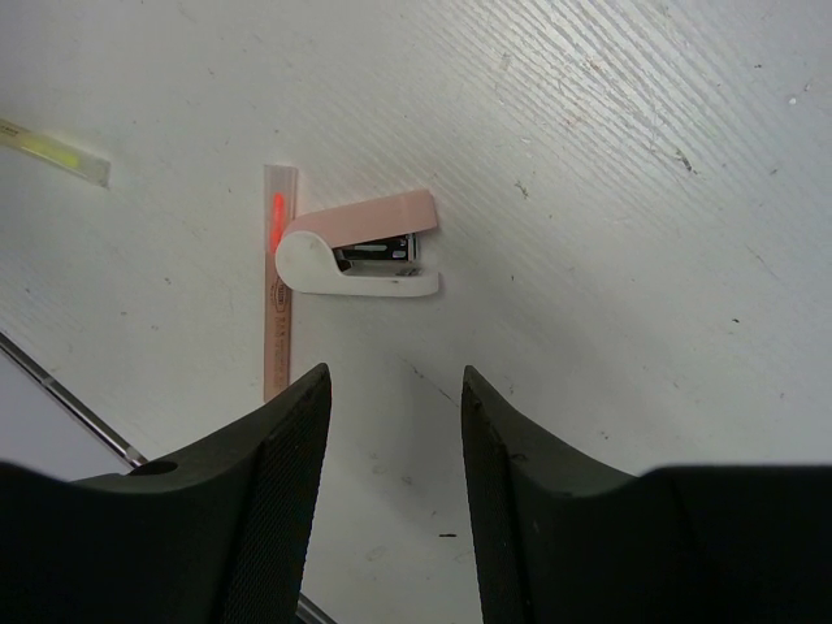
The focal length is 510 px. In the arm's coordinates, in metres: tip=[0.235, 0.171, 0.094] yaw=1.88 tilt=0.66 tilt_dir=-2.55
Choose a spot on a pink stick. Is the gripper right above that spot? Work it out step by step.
Pink stick: pixel (277, 300)
Going straight down, the gripper lands at: (442, 311)
Gap right in the image ≈ -0.075 m
Gap up in the image ≈ 0.002 m
Image right, in the arm's axes = (cos(yaw), sin(yaw)) = (cos(1.88), sin(1.88)) = (-0.304, 0.953)
Image up, in the arm's axes = (-sin(yaw), cos(yaw)) = (-0.953, -0.304)
Move = gap right * image right + gap up * image up = -0.075 * (-0.304, 0.953) + 0.002 * (-0.953, -0.304) = (0.021, -0.072) m
New position = tip + move = (0.235, 0.171) + (0.021, -0.072) = (0.256, 0.099) m
Distance to move = sqrt(0.021^2 + (-0.072)^2) = 0.075 m
Lined up (within 0.02 m)? 0.075 >= 0.02, so no
